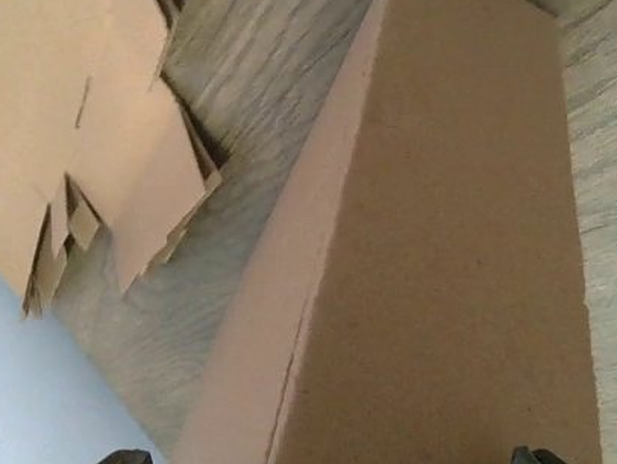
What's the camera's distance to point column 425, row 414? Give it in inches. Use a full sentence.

The camera is separated from point column 425, row 414 by 4.0in.

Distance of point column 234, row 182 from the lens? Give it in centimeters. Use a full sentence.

Along the camera's viewing axis, point column 234, row 182 is 36.6cm out.

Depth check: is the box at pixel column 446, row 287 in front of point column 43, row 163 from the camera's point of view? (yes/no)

yes

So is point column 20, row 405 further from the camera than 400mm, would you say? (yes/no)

yes

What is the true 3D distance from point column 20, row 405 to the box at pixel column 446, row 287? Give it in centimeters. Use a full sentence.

The direct distance between point column 20, row 405 and the box at pixel column 446, row 287 works out to 74.0cm.

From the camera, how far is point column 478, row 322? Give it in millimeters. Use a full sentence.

The range from the camera to point column 478, row 322 is 119mm.

